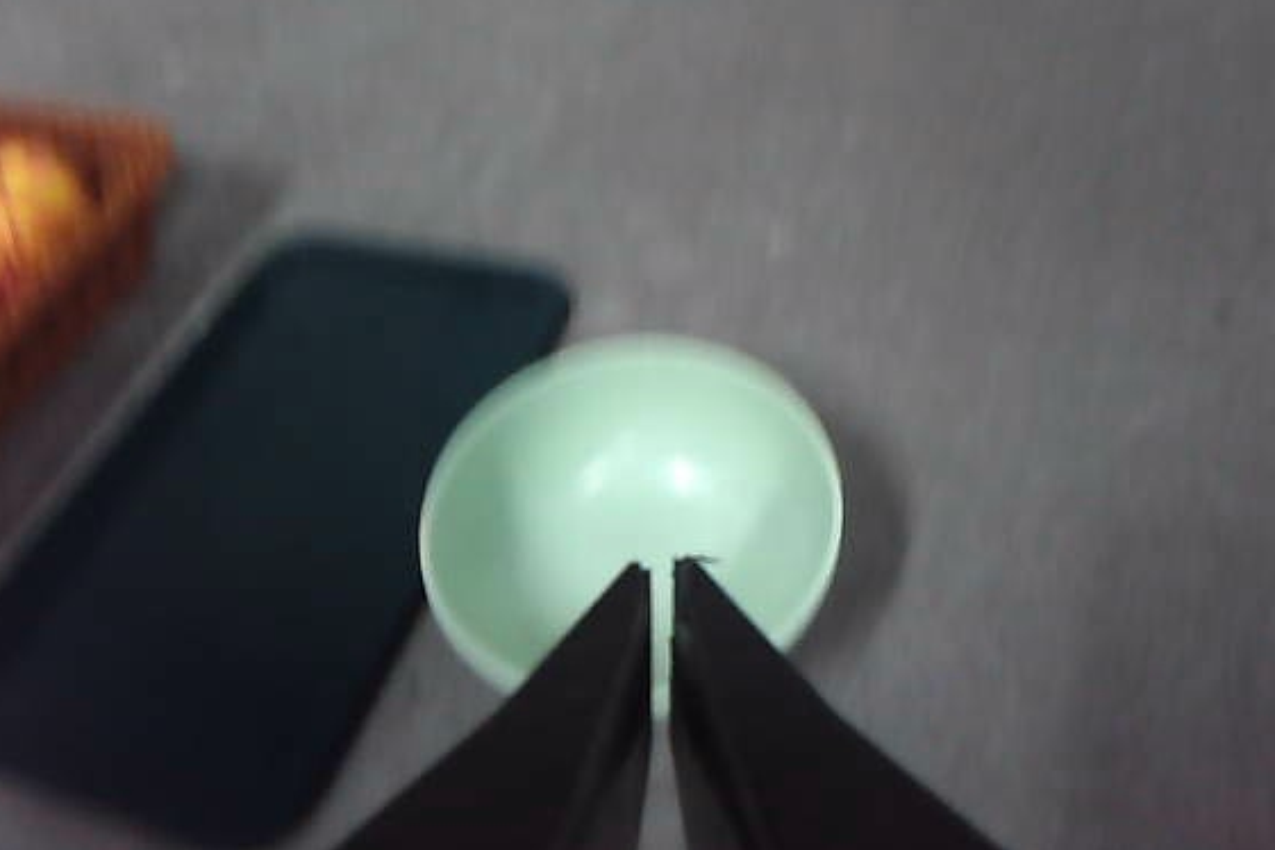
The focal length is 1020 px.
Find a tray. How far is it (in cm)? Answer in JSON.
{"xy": [232, 535], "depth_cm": 39.9}
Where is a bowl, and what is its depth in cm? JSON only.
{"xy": [628, 492], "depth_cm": 40.2}
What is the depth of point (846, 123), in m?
0.523
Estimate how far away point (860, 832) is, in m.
0.070
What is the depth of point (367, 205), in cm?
52.1
